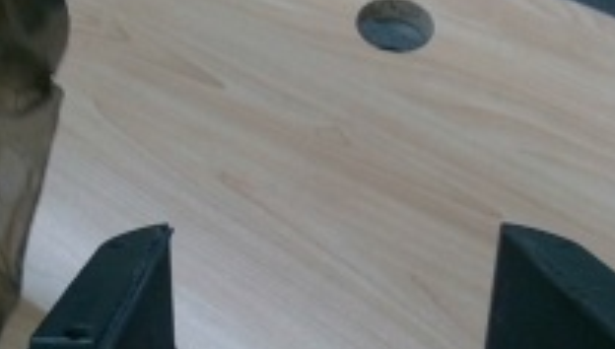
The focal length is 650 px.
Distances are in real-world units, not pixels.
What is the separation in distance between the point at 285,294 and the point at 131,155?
0.394ft

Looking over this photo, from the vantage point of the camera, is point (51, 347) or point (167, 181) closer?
point (51, 347)

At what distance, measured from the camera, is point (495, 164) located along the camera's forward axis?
14.43 inches

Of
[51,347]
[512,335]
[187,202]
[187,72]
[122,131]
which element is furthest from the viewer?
[187,72]

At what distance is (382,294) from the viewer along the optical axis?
0.318 meters

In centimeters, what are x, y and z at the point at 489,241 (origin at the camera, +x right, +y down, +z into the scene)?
(9.5, 3.5, 33.9)

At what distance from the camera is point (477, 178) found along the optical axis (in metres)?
0.360

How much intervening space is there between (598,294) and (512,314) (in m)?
0.018

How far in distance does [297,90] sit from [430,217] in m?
0.112

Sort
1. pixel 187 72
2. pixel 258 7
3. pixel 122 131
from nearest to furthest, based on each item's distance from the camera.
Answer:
pixel 122 131 < pixel 187 72 < pixel 258 7

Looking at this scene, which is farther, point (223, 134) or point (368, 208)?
point (223, 134)

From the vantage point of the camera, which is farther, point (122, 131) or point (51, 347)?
point (122, 131)

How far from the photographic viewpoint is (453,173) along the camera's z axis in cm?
36.2

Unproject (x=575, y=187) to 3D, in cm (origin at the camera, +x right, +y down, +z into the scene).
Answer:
(14.7, 0.8, 36.0)

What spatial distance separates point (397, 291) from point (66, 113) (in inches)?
8.44

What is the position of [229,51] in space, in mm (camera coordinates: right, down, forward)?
(-49, -75, 405)

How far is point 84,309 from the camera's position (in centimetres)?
7.3

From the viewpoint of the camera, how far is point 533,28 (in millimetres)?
429

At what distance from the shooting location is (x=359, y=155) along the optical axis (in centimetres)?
36.6

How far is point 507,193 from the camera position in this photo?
35.6cm

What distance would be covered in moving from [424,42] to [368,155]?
0.097 m

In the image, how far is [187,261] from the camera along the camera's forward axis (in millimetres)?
323

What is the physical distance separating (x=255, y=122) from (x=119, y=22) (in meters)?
0.120
